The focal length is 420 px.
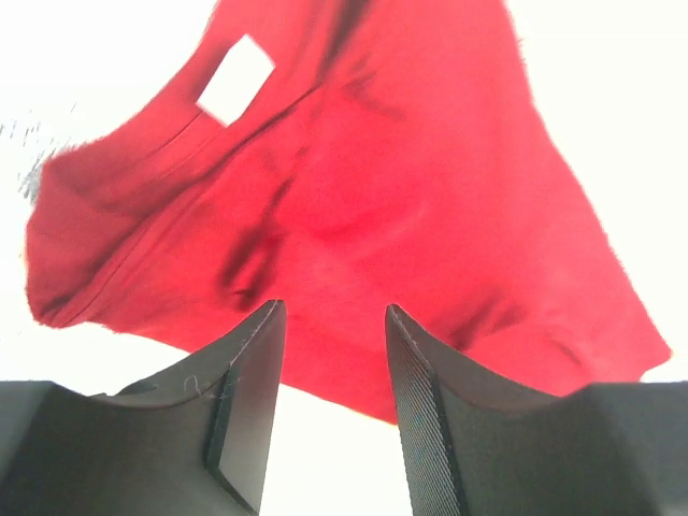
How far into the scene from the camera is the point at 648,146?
344 millimetres

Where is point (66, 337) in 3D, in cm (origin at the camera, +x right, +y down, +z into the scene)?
(-11.9, 3.3, 18.4)

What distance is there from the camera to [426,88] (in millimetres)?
216

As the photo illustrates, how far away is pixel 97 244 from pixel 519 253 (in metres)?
0.274

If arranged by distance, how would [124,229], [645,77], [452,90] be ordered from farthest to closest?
[645,77]
[452,90]
[124,229]

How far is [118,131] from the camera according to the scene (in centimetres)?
16.1

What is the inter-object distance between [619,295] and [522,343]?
5.92 inches

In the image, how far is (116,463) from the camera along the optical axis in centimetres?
4.3

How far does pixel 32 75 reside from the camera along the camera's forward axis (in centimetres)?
14.3

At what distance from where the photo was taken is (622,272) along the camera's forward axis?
1.361ft

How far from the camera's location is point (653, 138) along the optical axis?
34.2 cm

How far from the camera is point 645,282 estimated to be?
17.71 inches

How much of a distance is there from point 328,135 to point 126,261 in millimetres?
105

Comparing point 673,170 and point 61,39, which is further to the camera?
point 673,170

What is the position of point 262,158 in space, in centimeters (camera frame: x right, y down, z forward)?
(-3.1, -4.5, 18.2)

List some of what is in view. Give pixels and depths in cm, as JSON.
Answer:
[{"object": "shirt", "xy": [409, 194], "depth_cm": 23.4}]

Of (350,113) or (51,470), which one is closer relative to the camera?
(51,470)

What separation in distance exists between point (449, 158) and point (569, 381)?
34.6 cm
